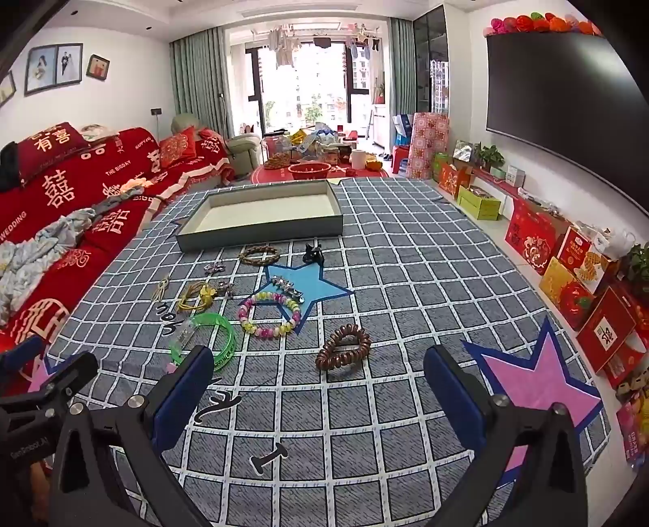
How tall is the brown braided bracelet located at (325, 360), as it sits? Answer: It's 1.8 cm tall.
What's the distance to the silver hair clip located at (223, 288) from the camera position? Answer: Around 30.0 cm.
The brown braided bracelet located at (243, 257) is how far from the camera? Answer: Maybe 35.4 cm.
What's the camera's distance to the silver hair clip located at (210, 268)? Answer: It's 34.3 cm away.
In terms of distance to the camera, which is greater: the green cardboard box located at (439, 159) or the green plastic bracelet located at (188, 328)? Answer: The green cardboard box is the more distant one.
